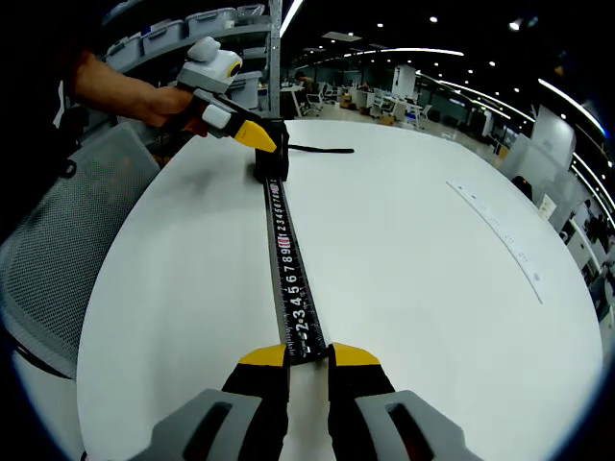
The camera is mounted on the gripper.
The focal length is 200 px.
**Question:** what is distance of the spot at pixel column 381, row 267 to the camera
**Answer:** roughly 0.181 m

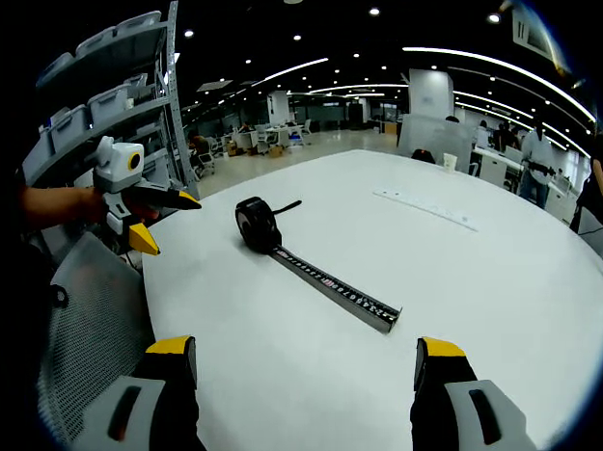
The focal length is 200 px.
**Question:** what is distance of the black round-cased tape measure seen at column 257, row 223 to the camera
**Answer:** roughly 0.328 m

